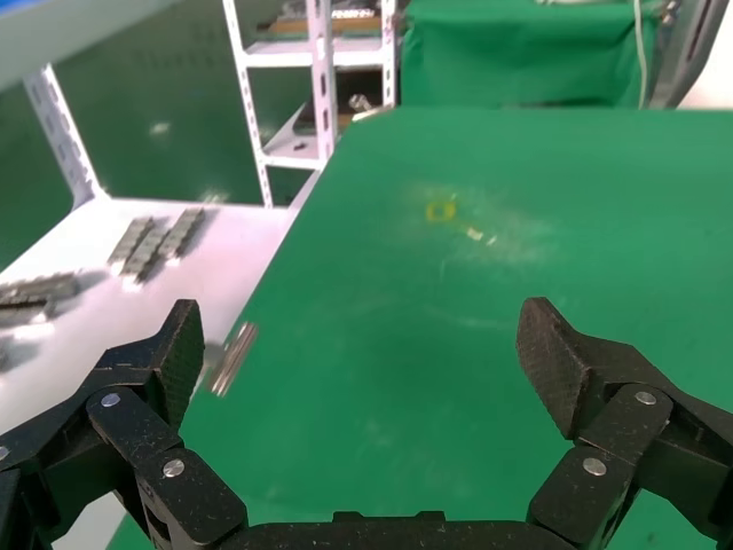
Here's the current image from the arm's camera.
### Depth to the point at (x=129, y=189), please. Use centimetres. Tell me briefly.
The point at (x=129, y=189) has a depth from the camera of 224.2 cm.

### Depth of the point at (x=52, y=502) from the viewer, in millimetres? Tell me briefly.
The z-distance from the camera to the point at (x=52, y=502) is 92 mm.

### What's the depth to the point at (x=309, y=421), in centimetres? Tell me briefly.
The point at (x=309, y=421) lies at roughly 37.1 cm from the camera.

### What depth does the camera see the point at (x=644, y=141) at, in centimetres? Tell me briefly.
The point at (x=644, y=141) appears at a camera distance of 67.4 cm.

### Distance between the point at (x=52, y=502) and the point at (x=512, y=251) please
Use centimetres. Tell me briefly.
From the point at (x=52, y=502) to the point at (x=512, y=251) it is 47.6 cm.

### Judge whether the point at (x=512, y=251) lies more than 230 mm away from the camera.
yep

